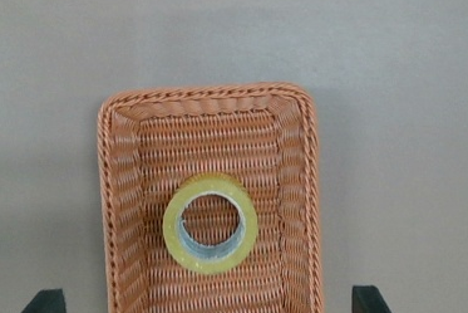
**Give your best guess for how wide the tape at [195, 255] is. (Unit: cm)**
10.8

**What's the distance to the tape at [195, 255] from the camera position in cm?**
57.1

